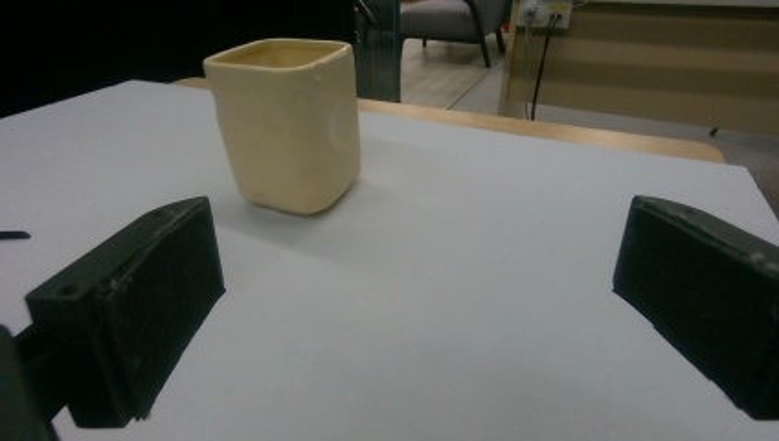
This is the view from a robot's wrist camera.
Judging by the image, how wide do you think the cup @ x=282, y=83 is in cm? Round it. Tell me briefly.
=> Measured across, the cup @ x=282, y=83 comes to 10 centimeters.
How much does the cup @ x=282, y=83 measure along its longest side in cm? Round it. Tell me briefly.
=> The overall length of the cup @ x=282, y=83 works out to 14 centimeters.
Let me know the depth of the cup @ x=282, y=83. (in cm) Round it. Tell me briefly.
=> The estimated depth of the cup @ x=282, y=83 from the camera is 24 centimeters.
